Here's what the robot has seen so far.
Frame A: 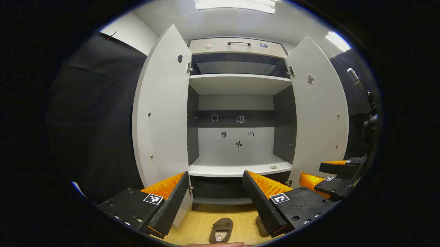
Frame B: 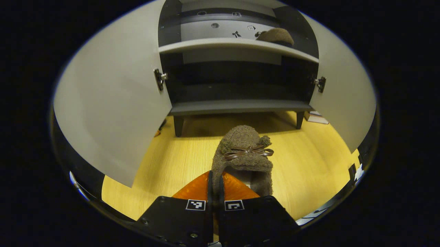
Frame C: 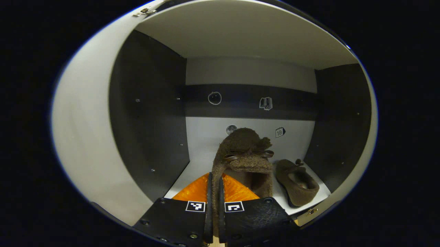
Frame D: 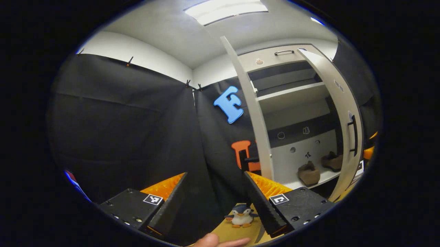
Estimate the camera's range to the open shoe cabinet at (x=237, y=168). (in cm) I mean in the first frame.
45.4 cm
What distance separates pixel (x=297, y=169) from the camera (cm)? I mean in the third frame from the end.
22.3 cm
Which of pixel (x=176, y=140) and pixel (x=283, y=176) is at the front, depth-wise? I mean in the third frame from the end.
pixel (x=283, y=176)
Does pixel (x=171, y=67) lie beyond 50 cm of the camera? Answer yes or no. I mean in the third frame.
no
